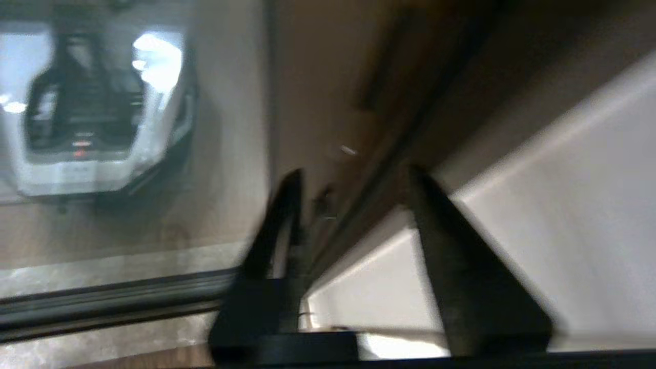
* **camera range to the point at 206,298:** 99.0 centimetres
